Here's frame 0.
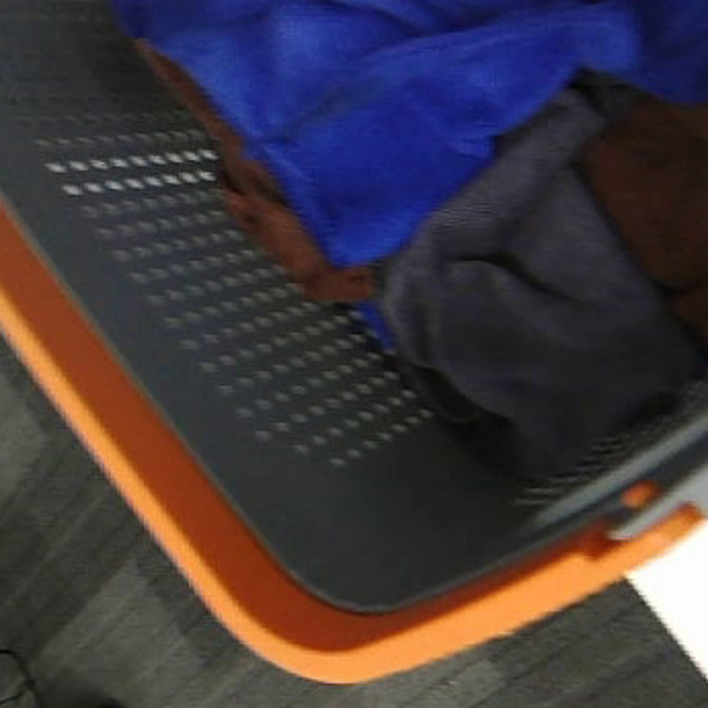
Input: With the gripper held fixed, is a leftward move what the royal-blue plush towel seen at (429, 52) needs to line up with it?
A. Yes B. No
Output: A. Yes
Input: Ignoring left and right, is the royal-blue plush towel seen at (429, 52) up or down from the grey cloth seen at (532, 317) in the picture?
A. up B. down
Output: A. up
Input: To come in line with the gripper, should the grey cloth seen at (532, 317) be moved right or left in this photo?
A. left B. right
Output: A. left
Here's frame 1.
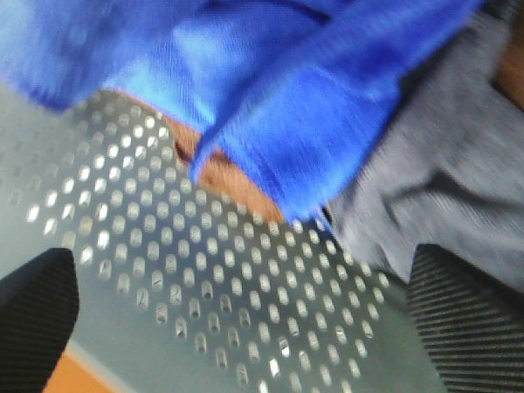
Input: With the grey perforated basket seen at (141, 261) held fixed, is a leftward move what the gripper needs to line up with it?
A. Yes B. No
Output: A. Yes
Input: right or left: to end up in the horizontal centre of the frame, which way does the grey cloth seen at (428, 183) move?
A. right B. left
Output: B. left
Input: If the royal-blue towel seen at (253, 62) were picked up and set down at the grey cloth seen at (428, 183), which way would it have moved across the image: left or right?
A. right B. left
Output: A. right
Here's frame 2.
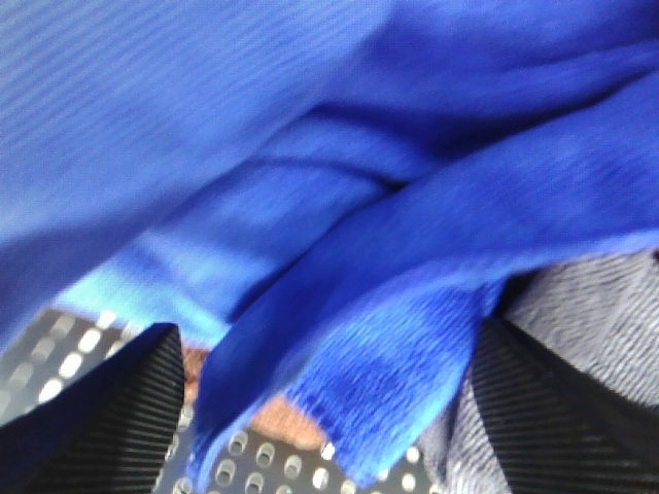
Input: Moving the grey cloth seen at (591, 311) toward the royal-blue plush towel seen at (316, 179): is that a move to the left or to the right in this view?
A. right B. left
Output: B. left
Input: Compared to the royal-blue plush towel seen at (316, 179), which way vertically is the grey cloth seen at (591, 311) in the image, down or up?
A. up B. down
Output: B. down
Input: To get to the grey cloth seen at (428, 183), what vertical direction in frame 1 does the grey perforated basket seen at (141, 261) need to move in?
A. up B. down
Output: A. up
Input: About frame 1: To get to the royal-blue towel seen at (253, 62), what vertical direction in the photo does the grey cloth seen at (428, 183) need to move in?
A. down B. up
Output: B. up
